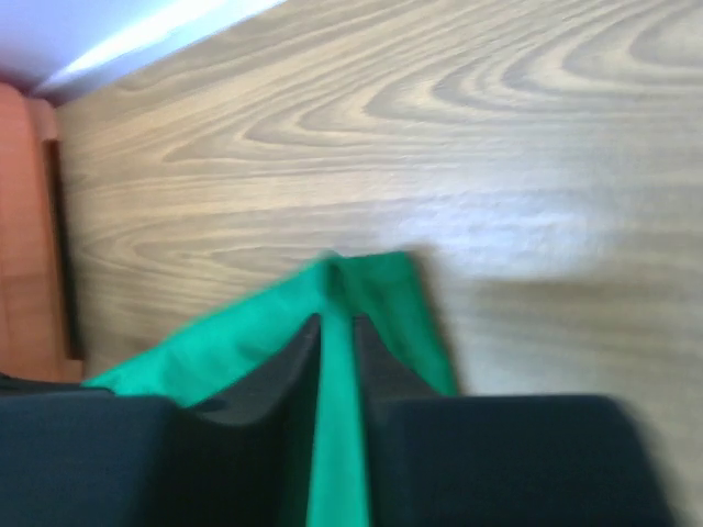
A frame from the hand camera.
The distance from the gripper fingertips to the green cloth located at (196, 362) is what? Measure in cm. around 15.0 centimeters
